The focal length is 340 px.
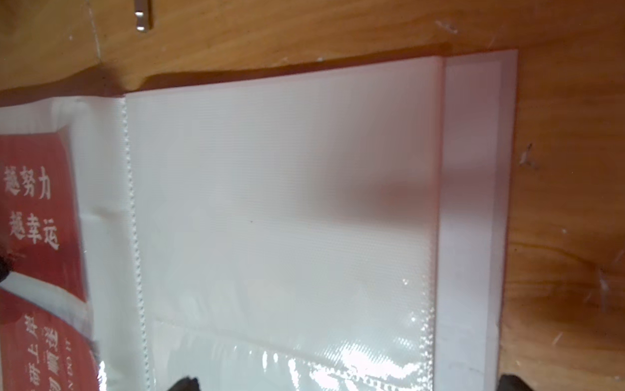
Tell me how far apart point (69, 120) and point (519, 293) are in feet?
0.84

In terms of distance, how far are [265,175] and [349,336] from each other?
0.08m

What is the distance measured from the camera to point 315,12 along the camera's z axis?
0.467ft

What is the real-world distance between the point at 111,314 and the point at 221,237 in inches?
4.42

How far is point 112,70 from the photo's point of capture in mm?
224

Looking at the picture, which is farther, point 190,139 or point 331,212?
point 190,139

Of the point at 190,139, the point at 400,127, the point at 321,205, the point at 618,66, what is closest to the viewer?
the point at 618,66

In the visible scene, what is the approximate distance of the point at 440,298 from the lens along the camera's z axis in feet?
0.40

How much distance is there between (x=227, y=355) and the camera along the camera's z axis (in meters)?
0.19

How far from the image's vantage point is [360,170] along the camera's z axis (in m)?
0.14

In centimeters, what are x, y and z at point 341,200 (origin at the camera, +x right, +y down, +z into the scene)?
(1.3, 0.2, 14.2)

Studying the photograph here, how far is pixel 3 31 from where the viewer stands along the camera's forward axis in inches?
11.92

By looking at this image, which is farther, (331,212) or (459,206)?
(331,212)

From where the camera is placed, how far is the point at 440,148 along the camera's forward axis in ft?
0.39

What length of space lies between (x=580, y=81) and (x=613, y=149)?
0.070 ft

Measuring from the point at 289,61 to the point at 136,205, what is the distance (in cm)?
13.1

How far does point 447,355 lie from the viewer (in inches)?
4.85

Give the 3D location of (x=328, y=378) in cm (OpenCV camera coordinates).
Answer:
(0.8, 7.9, 15.2)

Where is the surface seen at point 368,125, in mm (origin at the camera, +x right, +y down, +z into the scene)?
(23, -26, 133)

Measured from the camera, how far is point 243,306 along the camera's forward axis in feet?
0.58

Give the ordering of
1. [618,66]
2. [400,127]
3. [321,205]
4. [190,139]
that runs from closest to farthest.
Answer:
[618,66] → [400,127] → [321,205] → [190,139]

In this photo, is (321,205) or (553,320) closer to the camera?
(553,320)

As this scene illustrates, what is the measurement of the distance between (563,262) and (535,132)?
4.1 cm
